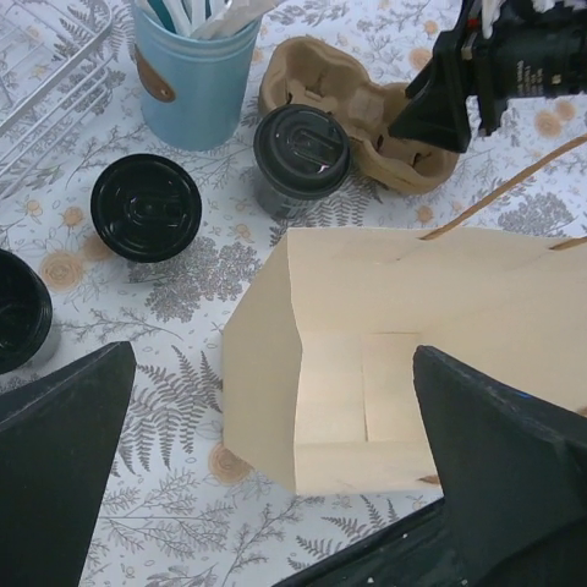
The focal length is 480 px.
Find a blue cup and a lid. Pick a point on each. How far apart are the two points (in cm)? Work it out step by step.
Blue cup: pixel (195, 80), depth ~ 40.3 cm
Lid: pixel (146, 201), depth ~ 40.7 cm
Offset across the image ~ 11.0 cm
Depth offset = 40.7 - 40.3 = 0.4 cm
Total distance = sqrt(offset across the image**2 + depth offset**2) = sqrt(11.0**2 + 0.4**2) = 11.0 cm
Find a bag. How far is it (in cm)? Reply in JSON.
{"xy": [564, 321], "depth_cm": 30.1}
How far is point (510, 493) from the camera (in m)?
0.088
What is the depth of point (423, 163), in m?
0.520
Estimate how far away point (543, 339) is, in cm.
31.9
